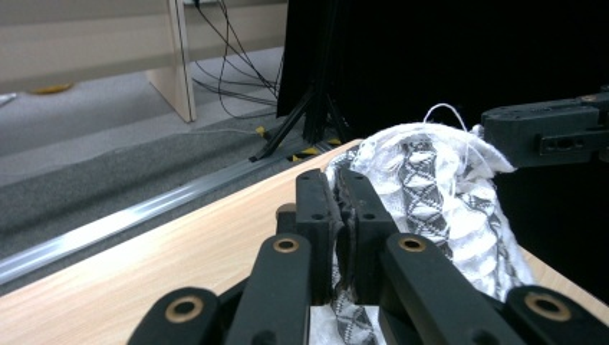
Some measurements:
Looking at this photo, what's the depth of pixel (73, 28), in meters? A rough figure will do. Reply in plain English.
The estimated depth of pixel (73, 28) from the camera is 1.13 m.
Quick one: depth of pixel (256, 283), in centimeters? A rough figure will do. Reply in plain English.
Pixel (256, 283) has a depth from the camera of 6 cm.
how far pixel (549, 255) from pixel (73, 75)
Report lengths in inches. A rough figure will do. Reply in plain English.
Measured point to point, pixel (549, 255) and pixel (73, 75) are 71 in apart.
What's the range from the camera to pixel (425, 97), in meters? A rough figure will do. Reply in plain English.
From the viewpoint of this photo, pixel (425, 97) is 1.10 m away.
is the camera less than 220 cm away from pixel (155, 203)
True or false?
True.
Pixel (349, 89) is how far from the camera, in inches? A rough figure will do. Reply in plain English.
Measured from the camera, pixel (349, 89) is 55 in away.
